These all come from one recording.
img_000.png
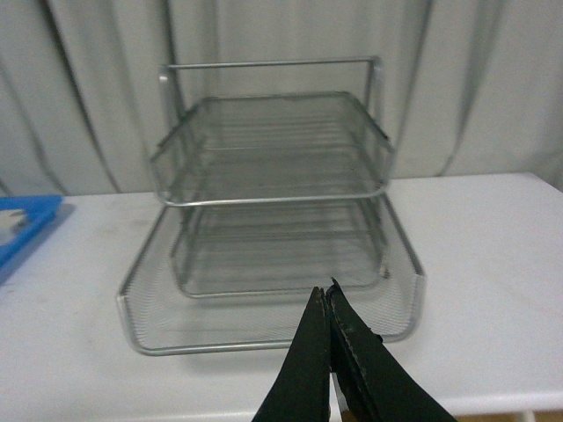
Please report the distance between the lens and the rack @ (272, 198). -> 35.0 cm
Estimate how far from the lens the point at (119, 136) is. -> 64.3 cm
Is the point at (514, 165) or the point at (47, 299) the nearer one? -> The point at (47, 299)
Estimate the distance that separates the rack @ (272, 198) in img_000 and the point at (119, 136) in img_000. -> 43.2 cm
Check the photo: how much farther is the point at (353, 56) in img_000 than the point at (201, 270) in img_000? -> 8.1 cm
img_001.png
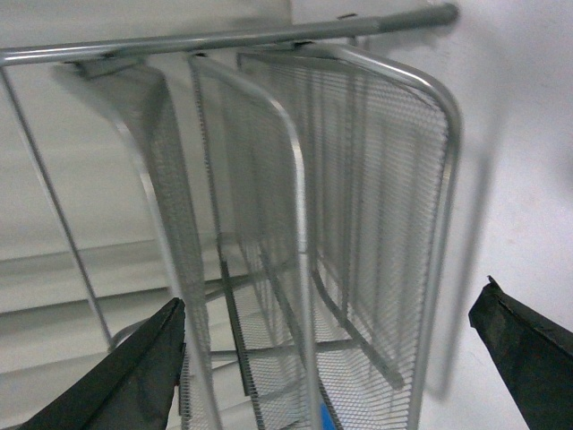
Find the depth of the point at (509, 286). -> 18.2 cm
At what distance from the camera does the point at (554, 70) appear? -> 14.3 cm
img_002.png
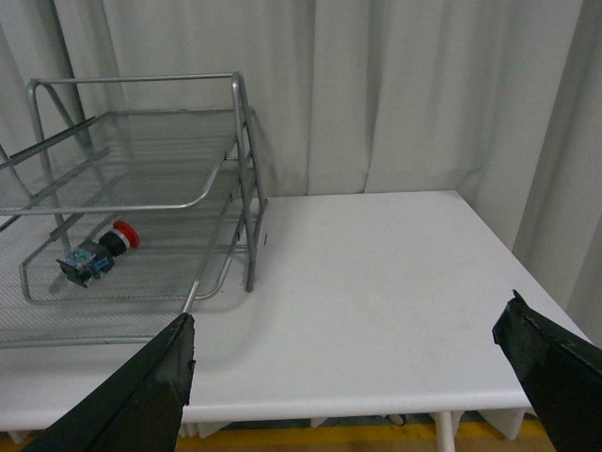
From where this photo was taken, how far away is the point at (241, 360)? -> 41.5 cm
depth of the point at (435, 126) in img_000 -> 65.2 cm
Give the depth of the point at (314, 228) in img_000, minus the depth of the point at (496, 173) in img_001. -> 41.1 cm
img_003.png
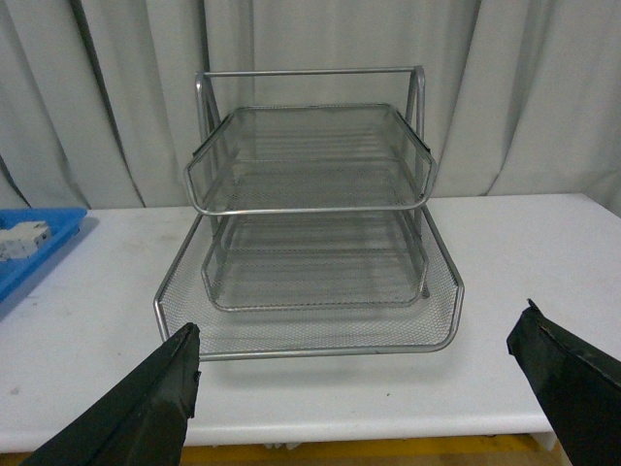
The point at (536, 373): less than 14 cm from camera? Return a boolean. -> True
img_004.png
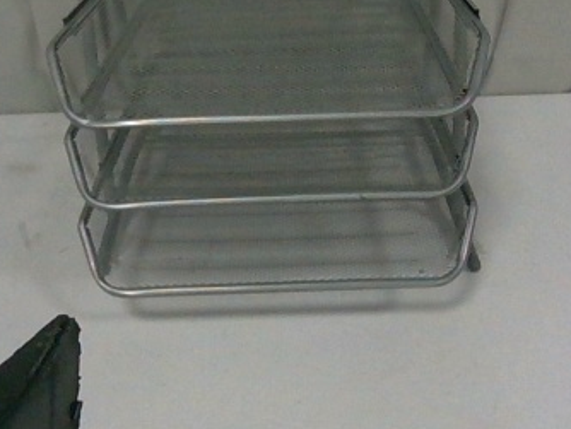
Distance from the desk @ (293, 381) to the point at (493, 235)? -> 22.2 cm
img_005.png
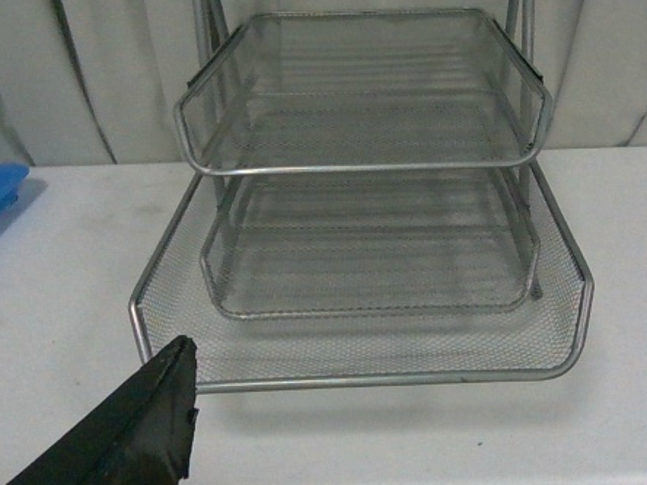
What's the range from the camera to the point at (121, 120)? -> 72.7 cm
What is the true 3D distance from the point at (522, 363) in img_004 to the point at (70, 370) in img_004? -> 39.9 cm
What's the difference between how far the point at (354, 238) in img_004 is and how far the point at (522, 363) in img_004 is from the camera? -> 11.1 cm
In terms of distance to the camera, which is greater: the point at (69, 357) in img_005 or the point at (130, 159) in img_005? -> The point at (130, 159) in img_005
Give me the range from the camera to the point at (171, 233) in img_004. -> 56.2 cm
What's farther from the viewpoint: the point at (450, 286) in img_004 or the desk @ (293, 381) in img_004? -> The point at (450, 286) in img_004
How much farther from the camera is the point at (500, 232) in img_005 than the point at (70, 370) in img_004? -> 49.0 cm
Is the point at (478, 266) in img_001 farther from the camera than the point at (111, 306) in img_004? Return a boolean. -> False
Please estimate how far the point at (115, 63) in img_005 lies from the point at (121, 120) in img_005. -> 7.3 cm
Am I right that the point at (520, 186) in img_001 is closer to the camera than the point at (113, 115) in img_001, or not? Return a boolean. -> False
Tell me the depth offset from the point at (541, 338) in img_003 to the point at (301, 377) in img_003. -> 31.7 cm
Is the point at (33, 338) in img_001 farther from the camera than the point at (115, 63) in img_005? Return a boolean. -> False
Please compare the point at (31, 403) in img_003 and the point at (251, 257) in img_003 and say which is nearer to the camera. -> The point at (31, 403) in img_003
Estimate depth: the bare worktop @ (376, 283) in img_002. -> 52.3 cm
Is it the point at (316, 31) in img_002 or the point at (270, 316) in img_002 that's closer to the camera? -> The point at (270, 316) in img_002
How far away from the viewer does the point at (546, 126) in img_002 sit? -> 62.5 cm
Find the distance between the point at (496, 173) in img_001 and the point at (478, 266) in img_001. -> 5.5 cm
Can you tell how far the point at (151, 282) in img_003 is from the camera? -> 55.4 cm
